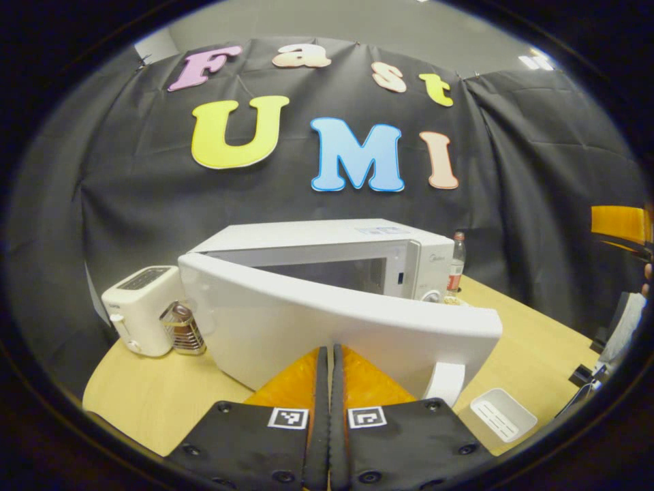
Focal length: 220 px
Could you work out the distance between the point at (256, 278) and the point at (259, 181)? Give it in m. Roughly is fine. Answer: Measured in 3D, the distance from the point at (256, 278) to the point at (259, 181) is 0.57 m.
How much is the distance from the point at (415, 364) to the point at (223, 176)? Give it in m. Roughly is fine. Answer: A straight line from the point at (415, 364) to the point at (223, 176) would be 0.72 m long.
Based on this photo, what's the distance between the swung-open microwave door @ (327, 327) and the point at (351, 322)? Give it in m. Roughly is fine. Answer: Between the swung-open microwave door @ (327, 327) and the point at (351, 322), the distance is 0.02 m.
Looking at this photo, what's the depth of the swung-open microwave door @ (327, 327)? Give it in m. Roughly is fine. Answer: Along the camera's viewing axis, the swung-open microwave door @ (327, 327) is 0.15 m out.
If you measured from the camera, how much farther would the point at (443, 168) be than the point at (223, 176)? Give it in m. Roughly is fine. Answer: The distance from the camera to the point at (443, 168) exceeds that to the point at (223, 176) by 0.20 m.
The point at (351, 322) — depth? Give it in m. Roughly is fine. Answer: The camera depth at the point at (351, 322) is 0.14 m.
